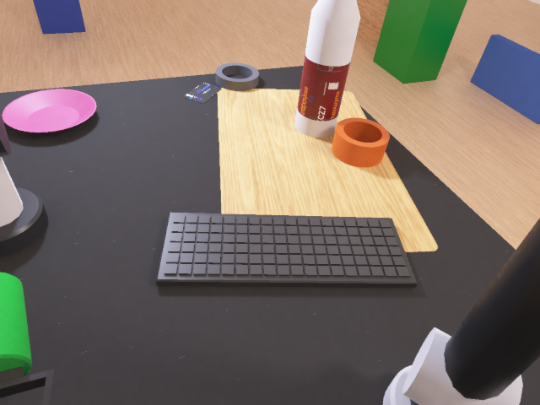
(1) Which is closer to where the photo was taken from, the card located at <202, 93> or the keyboard located at <283, 251>?
Solution: the keyboard
(2) Which is closer to where the photo was taken from, pixel <30, 86> or pixel <360, 132>?
Solution: pixel <360, 132>
(3) Which is closer to where the photo was taken from, pixel <399, 395> or pixel <510, 380>?
Solution: pixel <510, 380>
